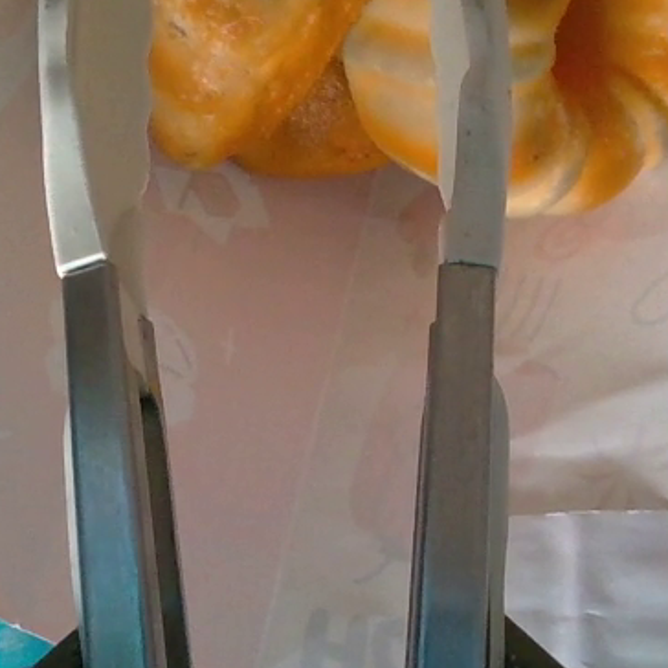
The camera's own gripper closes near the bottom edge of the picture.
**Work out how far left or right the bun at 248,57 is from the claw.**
Left 11 millimeters.

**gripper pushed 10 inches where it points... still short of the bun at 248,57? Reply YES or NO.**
NO.

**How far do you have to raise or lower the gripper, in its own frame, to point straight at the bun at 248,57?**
Up 67 millimeters.

